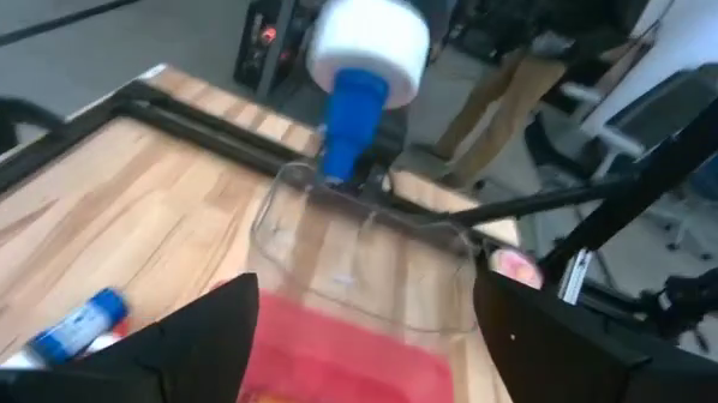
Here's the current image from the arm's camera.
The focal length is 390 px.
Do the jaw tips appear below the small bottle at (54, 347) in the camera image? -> no
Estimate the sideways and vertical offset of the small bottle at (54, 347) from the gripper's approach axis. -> 24.1cm left and 15.0cm down
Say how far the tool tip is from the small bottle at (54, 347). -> around 32.7cm
